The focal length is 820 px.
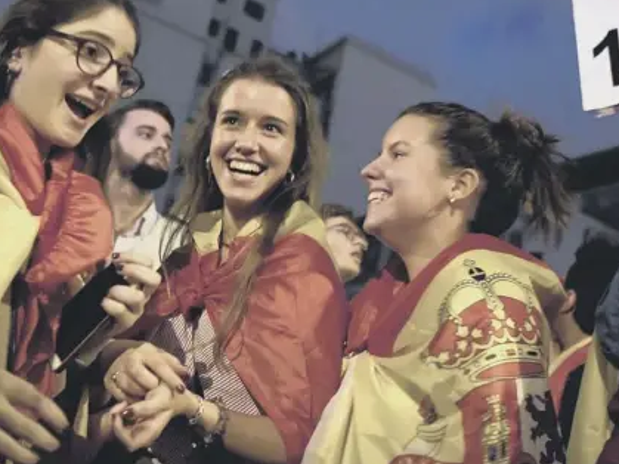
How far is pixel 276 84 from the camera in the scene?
132 cm

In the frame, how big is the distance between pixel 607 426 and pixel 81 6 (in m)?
0.94

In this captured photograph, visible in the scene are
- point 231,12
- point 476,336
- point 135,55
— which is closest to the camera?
point 476,336

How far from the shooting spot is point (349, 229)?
1.40 m

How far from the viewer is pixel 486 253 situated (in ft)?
3.87

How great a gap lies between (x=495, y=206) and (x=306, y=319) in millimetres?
348

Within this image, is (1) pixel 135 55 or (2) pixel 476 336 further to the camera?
(1) pixel 135 55

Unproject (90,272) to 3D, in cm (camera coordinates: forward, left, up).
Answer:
(118, 31, -6)

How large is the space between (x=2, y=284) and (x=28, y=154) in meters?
0.20

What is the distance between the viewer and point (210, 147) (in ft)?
4.33

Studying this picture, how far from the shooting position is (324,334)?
119 cm

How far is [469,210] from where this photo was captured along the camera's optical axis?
126 cm

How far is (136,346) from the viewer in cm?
116

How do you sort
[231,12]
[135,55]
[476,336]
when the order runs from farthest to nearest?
[231,12] → [135,55] → [476,336]

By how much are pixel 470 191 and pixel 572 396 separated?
340 millimetres

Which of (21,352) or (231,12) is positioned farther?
(231,12)

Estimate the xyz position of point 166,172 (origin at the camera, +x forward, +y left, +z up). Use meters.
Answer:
(1.36, 0.23, 0.10)

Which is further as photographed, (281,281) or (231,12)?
(231,12)

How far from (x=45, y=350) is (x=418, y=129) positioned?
0.64 meters

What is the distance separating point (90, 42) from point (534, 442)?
84cm

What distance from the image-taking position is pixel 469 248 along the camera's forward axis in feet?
3.90

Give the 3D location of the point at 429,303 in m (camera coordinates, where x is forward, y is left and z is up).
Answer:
(1.14, -0.17, -0.10)

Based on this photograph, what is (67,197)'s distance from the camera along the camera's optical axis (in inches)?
47.5
